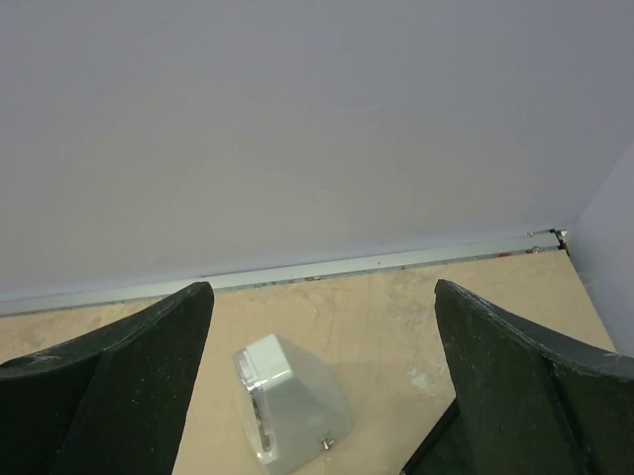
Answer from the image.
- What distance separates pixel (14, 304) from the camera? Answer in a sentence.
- From the viewpoint of this photo, pixel (14, 304) is 57.6 cm away.
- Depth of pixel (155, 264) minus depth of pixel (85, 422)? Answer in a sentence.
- In this image, pixel (155, 264) is behind pixel (85, 422) by roughly 47.9 cm.
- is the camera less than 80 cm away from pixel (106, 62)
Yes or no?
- yes
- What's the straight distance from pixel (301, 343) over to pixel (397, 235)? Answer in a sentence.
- Pixel (301, 343) and pixel (397, 235) sit about 19.7 cm from each other.
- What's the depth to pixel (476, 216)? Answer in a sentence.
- Pixel (476, 216) lies at roughly 52.3 cm from the camera.
